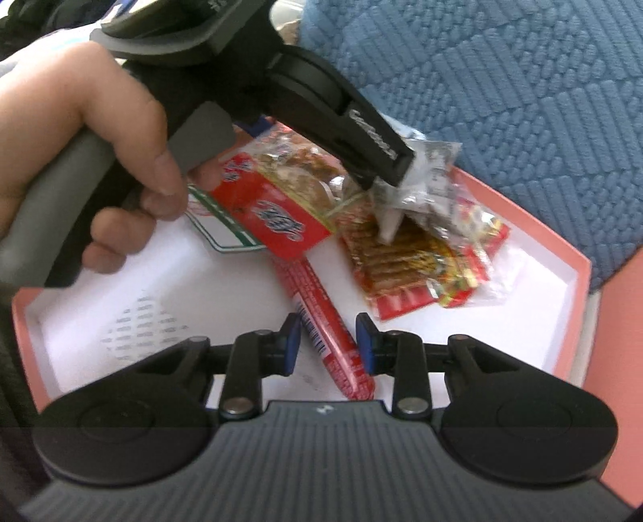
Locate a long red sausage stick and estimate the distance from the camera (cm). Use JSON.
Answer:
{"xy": [330, 345], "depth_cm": 15.6}

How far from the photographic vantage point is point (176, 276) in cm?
20.2

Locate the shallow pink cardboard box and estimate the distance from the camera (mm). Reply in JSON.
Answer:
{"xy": [579, 277], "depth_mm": 190}

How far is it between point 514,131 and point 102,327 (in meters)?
0.36

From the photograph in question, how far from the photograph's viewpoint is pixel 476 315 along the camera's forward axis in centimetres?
18.8

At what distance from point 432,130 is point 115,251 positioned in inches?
10.63

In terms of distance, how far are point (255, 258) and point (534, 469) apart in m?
0.20

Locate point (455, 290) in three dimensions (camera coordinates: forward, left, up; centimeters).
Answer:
(19.8, -8.8, -2.7)

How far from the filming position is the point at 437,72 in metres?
0.22

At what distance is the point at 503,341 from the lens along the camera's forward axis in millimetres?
176

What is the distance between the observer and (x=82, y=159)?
7.3cm

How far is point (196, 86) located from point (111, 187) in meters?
0.05

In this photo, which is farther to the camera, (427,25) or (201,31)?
(427,25)

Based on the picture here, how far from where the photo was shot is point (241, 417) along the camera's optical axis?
0.05m

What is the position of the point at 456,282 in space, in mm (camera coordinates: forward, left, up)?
(201, -90, -21)

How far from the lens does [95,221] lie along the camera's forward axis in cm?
8.2

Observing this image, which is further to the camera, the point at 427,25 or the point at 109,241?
the point at 427,25

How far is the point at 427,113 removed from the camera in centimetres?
25.3

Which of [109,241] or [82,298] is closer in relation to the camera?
[109,241]
